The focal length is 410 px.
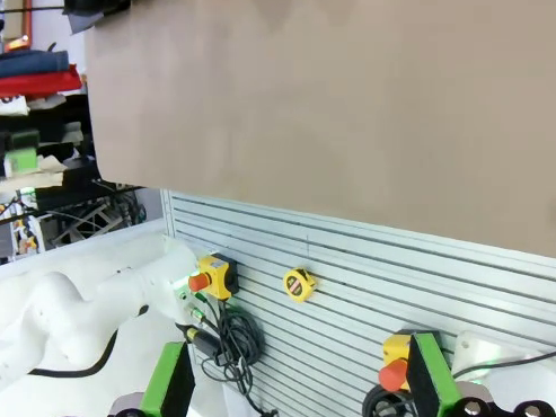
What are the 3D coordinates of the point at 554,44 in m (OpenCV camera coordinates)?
(0.223, -0.138, 0.262)

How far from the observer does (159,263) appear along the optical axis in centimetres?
95.8

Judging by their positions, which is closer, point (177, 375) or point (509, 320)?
point (177, 375)

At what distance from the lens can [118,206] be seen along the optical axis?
11.085 ft

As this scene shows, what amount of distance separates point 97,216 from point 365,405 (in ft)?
11.130

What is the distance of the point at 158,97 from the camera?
2.324 ft

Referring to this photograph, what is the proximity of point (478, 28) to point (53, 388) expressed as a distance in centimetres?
151.2

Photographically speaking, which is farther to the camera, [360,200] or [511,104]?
[360,200]

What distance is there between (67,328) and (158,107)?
1.578 feet

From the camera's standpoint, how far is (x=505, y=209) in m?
0.329

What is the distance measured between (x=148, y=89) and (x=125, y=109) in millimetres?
121

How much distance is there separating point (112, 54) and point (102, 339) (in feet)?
2.036

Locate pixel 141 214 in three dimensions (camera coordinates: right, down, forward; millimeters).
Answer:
(-1151, 45, 3328)

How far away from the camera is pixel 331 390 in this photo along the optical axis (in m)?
0.771

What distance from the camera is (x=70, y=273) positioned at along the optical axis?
1.816 m

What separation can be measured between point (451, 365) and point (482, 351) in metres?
0.060

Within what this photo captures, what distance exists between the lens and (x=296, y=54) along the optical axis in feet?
1.519

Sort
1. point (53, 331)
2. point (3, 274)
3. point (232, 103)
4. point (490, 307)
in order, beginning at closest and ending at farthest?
1. point (490, 307)
2. point (232, 103)
3. point (53, 331)
4. point (3, 274)

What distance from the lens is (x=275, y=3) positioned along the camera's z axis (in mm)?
465

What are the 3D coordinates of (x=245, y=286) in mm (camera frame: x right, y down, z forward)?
(-73, 173, 895)

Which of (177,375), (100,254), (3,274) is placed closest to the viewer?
(177,375)

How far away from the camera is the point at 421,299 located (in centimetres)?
57.3

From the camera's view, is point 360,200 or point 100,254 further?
point 100,254
